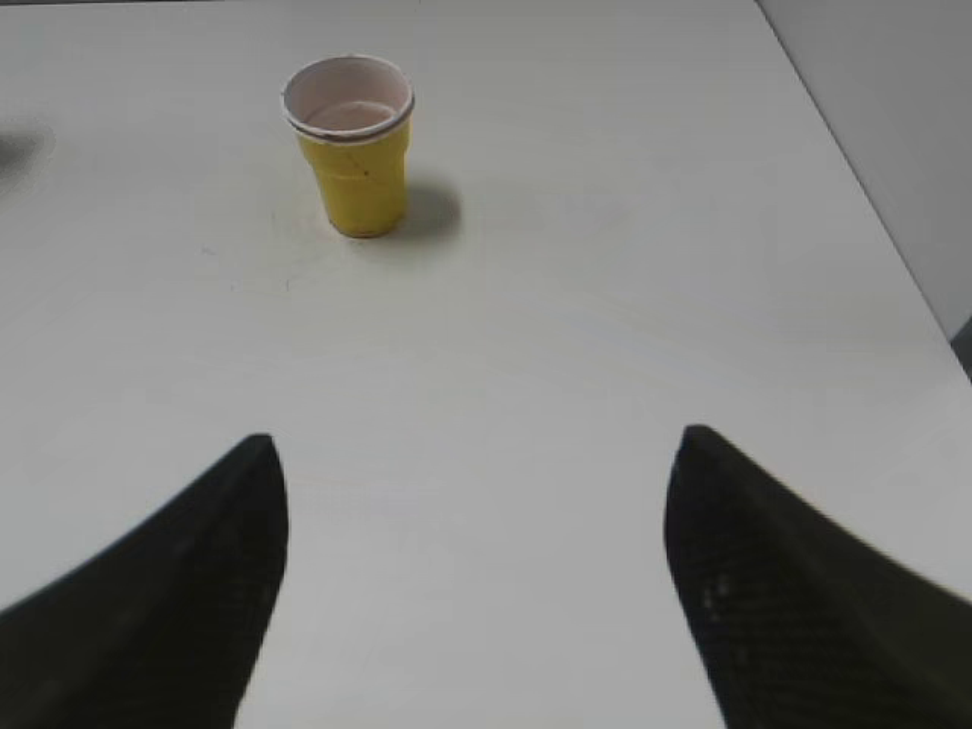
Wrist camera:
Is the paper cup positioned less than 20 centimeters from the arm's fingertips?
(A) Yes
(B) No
(B)
